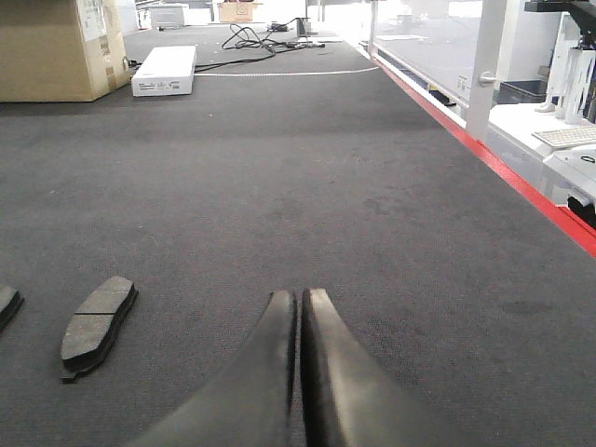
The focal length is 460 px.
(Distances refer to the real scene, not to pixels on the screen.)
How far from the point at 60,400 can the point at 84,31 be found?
98.9cm

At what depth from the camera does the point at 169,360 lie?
354 millimetres

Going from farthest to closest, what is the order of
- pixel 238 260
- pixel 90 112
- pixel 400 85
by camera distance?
pixel 400 85 → pixel 90 112 → pixel 238 260

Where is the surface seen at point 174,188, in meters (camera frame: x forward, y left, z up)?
(0.646, 0.173, 0.027)

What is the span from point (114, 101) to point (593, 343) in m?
1.098

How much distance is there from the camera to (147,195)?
2.060 ft

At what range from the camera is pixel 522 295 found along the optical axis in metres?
0.416

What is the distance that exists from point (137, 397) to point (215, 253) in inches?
7.29

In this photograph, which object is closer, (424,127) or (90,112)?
(424,127)

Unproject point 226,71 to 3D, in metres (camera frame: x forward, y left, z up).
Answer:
(1.511, 0.233, 0.448)

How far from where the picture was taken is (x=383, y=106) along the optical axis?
1.039m

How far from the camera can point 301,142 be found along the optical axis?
820mm

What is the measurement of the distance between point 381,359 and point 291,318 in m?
0.269

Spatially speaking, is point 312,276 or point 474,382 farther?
point 312,276

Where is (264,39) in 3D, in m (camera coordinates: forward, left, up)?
(2.231, 0.160, 0.813)

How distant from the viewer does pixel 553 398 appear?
0.318 meters

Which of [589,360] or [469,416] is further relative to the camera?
[589,360]

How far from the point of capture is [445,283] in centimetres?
43.3

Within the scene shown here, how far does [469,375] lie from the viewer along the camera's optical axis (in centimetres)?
33.6

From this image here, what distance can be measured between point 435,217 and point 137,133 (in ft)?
1.974

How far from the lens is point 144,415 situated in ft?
1.023

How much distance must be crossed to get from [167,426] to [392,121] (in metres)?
0.910

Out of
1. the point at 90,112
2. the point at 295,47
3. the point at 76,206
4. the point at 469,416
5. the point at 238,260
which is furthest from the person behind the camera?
the point at 295,47
